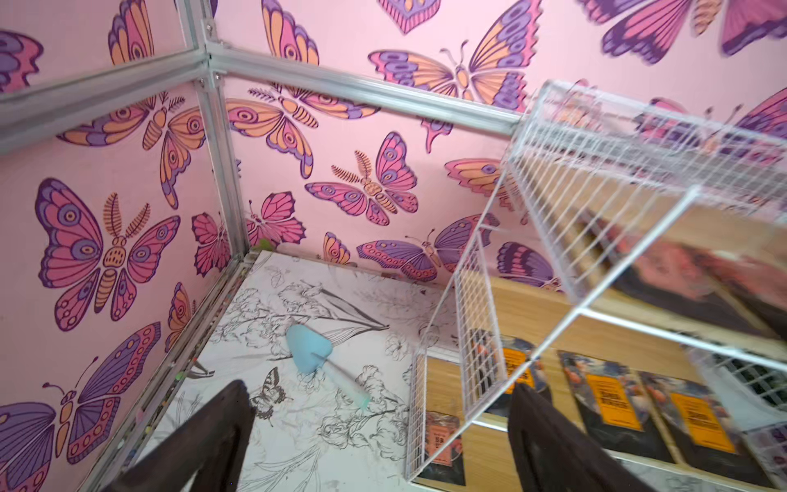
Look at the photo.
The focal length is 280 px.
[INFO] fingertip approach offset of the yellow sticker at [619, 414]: 108mm
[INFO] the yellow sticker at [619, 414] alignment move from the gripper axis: 237mm right / 179mm down
